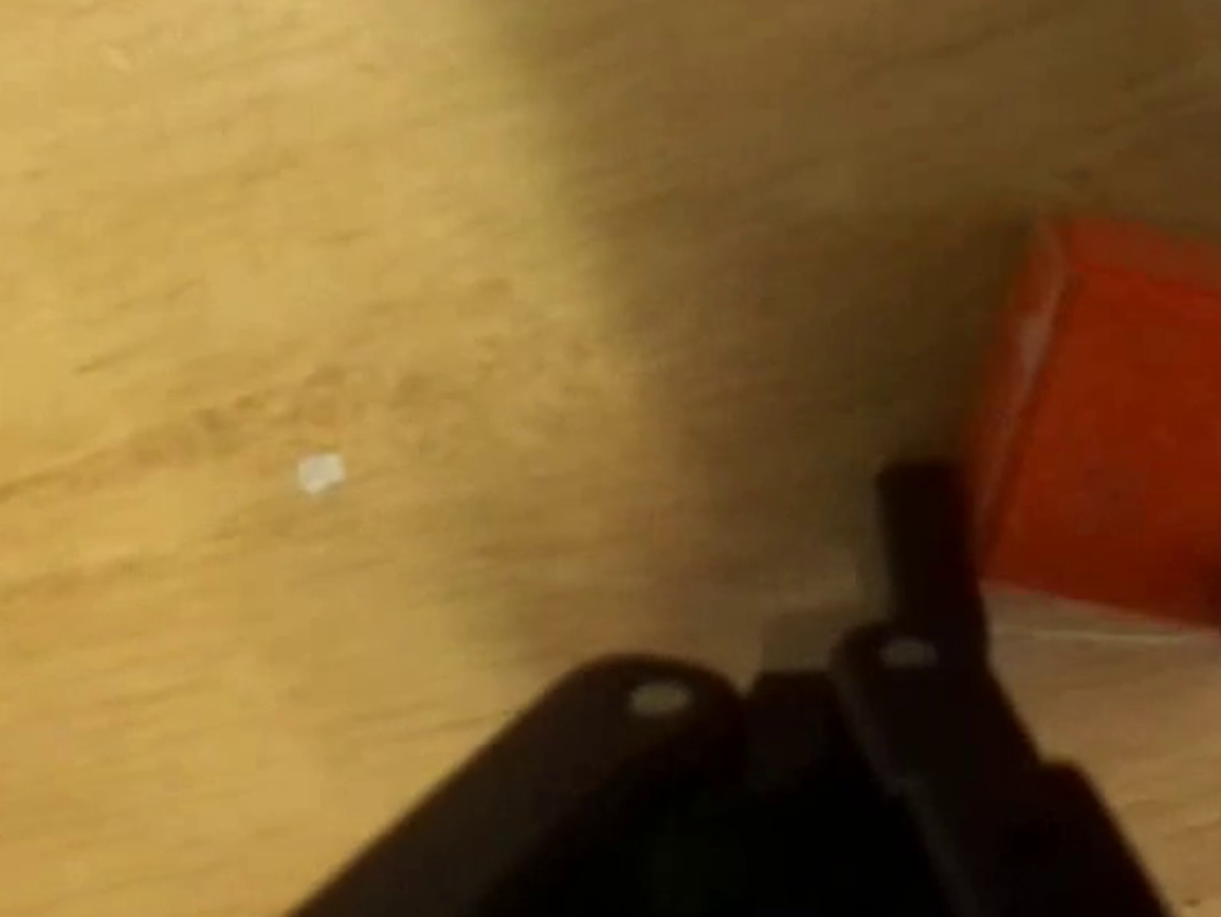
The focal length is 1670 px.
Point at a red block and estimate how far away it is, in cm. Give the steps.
Location: (1176, 359)
Opposite edges: (1114, 605), (1203, 246)
Size in pixels = sqrt((1203 - 1114)^2 + (605 - 246)^2) = 370 px
Real size ≈ 3.3 cm
Distance = focal length * real size / size in pixels = 1670 * 3.3 / 370 = 14.9 cm
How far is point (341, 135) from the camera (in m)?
0.150
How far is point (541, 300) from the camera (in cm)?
15.8
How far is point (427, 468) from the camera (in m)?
0.166
